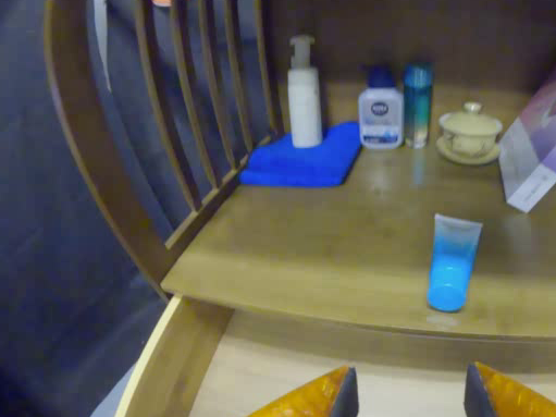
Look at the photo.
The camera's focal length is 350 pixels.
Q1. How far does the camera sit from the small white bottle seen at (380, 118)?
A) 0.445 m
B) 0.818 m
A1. A

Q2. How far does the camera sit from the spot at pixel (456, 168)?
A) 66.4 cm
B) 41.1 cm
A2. B

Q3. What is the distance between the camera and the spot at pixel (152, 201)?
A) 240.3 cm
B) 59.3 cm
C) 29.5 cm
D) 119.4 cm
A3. D

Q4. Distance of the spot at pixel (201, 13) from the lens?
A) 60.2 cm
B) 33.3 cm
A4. B

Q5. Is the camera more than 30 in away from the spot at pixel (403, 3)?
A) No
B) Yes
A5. A

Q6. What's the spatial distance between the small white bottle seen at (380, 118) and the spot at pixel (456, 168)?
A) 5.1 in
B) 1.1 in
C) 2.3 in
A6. A

